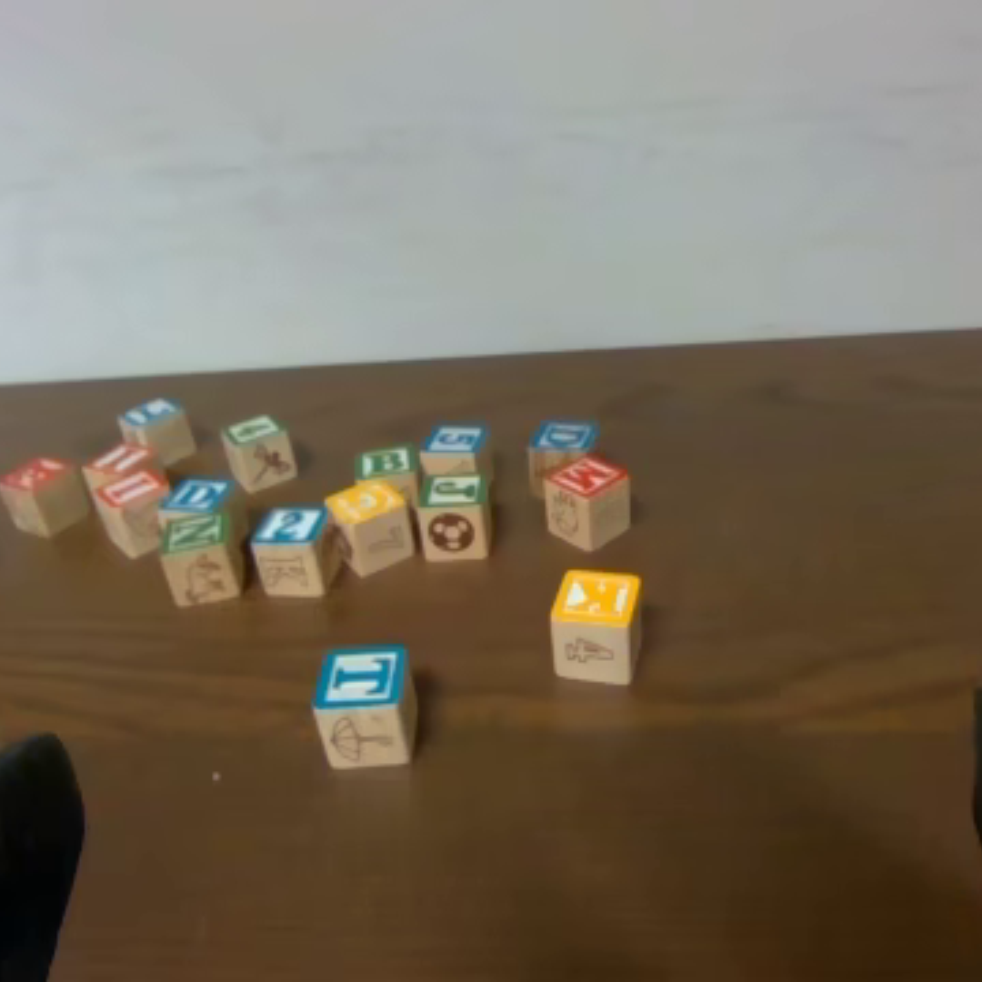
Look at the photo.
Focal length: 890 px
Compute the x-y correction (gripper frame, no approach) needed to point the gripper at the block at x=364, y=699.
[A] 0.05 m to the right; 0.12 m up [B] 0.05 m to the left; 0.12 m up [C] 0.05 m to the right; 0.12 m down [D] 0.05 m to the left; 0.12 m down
[D]
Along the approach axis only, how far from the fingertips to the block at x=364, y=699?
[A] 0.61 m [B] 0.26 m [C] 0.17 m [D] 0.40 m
[C]
